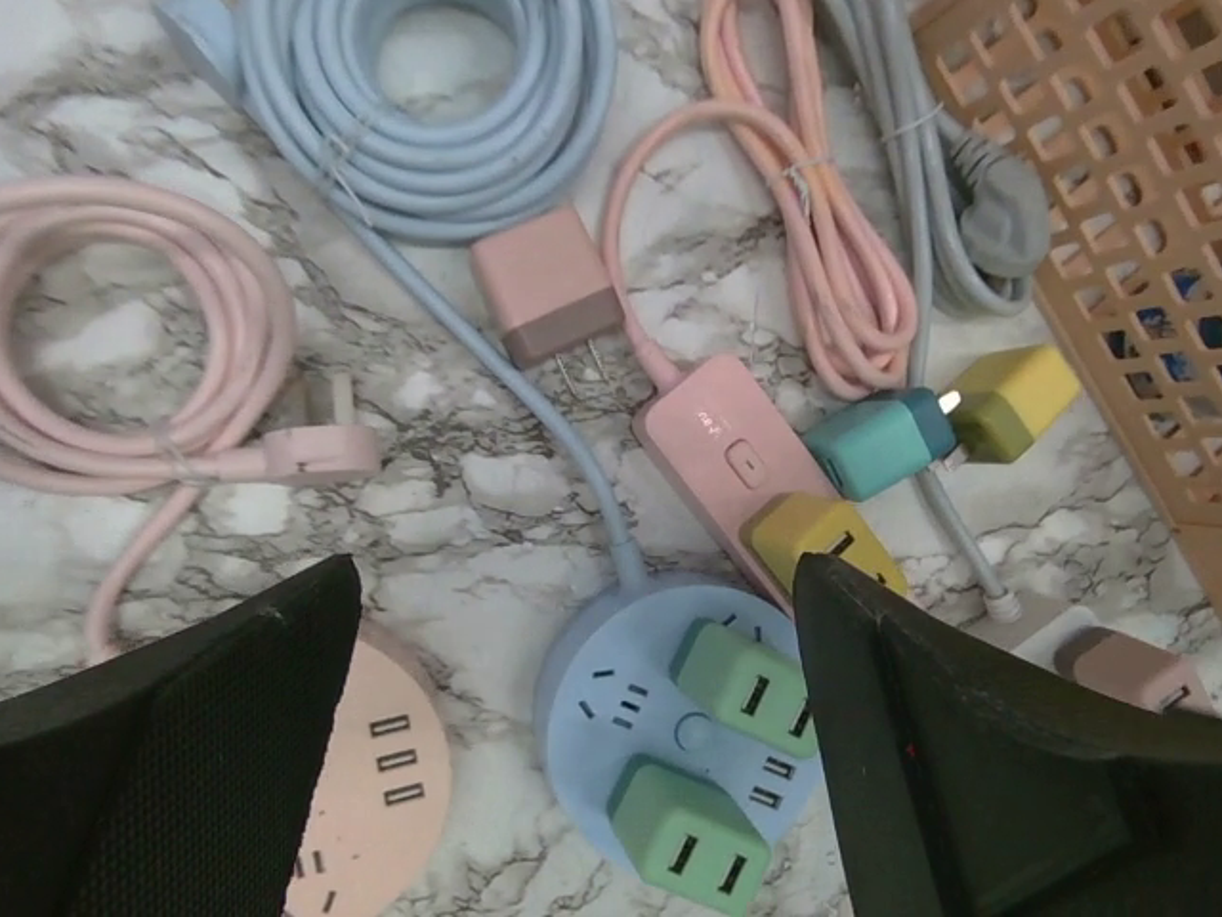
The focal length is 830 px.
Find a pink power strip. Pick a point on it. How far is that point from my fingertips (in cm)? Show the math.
Where the fingertips would meet: at (576, 572), depth ≈ 14.9 cm
Pink power strip: at (718, 438), depth ≈ 29.7 cm
Forward = object depth - fingertip depth = 29.7 - 14.9 = 14.8 cm
Right of the fingertips ≈ 4.4 cm
Down from the fingertips ≈ -2.9 cm
Total distance = √(forward² + right² + down²) = √(14.8² + 4.4² + (-2.9)²) = 15.7 cm
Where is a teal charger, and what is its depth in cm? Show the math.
Pixel: (881, 438)
Edge pixels: (868, 398), (910, 476)
Size in pixels = √((910 - 868)² + (476 - 398)²) = 89 px
True size ≈ 3.3 cm
Depth = focal length × true size / size in pixels = 830 × 3.3 / 89 = 30.8 cm
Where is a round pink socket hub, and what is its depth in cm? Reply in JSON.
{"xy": [380, 797], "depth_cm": 27.2}
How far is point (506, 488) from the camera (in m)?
0.31
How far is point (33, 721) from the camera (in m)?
0.07
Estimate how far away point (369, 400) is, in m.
0.29
